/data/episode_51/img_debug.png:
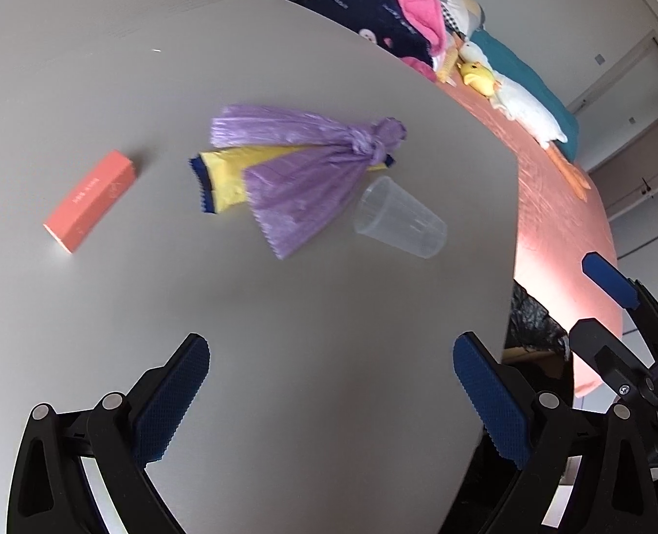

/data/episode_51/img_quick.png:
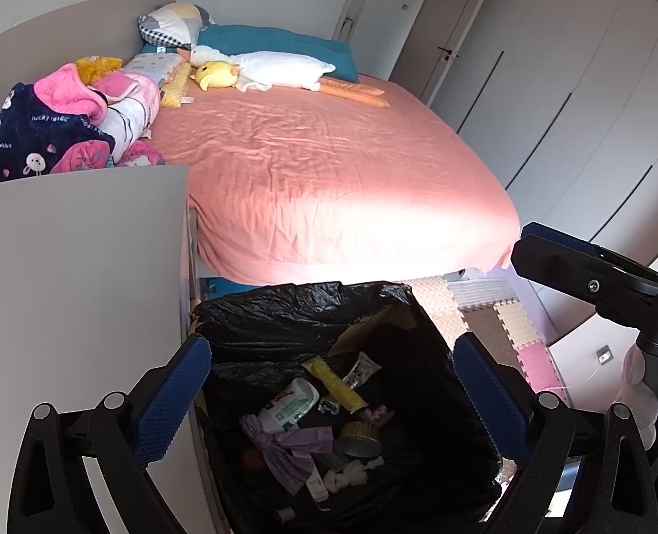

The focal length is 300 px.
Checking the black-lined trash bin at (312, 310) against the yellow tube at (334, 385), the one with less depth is the black-lined trash bin.
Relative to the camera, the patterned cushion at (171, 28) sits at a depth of 107.1 cm.
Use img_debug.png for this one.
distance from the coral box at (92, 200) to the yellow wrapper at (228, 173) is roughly 8.6 cm
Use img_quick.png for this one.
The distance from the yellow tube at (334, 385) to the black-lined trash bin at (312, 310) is 17.1 cm.
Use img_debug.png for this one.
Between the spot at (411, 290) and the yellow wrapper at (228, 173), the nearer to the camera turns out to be the yellow wrapper at (228, 173).
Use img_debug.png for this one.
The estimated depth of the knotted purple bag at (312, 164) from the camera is 18.1 cm.
